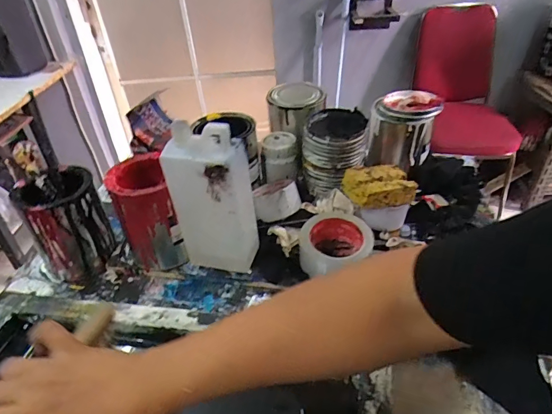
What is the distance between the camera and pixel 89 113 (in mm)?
2142

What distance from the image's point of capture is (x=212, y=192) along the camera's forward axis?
0.51 meters

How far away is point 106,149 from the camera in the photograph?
2.29m

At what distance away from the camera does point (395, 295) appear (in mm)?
311

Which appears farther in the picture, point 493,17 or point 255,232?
point 493,17

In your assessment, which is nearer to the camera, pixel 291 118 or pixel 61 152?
pixel 291 118

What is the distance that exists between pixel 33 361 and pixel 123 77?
2175 mm

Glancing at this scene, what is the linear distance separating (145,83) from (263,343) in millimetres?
2176

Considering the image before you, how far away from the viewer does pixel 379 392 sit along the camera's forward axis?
404mm

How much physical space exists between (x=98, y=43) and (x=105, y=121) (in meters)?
0.40

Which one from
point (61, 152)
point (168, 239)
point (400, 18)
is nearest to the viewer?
point (168, 239)

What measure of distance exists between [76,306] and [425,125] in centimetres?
60.7

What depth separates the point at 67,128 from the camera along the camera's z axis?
212.4 cm

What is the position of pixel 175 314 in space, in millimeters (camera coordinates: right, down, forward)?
(-126, 135, 506)

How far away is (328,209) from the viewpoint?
63.1cm

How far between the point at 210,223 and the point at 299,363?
0.27 meters

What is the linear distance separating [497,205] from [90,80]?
2.18 meters

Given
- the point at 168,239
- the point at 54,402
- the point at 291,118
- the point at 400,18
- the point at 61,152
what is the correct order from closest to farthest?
1. the point at 54,402
2. the point at 168,239
3. the point at 291,118
4. the point at 400,18
5. the point at 61,152

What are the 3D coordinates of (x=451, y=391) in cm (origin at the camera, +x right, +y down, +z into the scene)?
(20.2, 21.3, 46.5)

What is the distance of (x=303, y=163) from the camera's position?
27.72 inches

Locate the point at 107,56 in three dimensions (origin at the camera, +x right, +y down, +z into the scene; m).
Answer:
(-0.892, -0.799, 2.134)

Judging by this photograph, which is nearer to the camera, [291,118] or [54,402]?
[54,402]

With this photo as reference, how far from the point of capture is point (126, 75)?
223.3 centimetres
